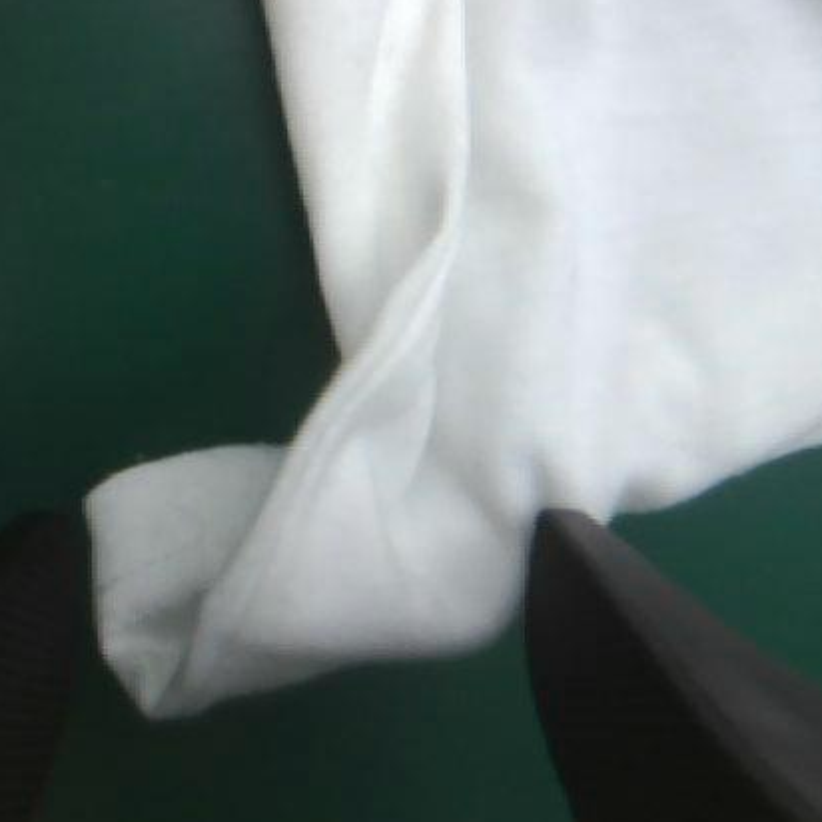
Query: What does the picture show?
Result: A close-up of crumpled white fabric on a dark green surface, with the black fingers of a gripper on either side of its lower part.
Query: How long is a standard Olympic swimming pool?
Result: An Olympic swimming pool is 50 metres long.
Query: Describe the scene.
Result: A piece of white cloth, folded and twisted at its lower left, lies on a dark green surface. Two black gripper fingers reach in from the bottom of the view, and the right one touches or nearly touches the cloth's edge.
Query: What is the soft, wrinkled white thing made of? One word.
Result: Fabric
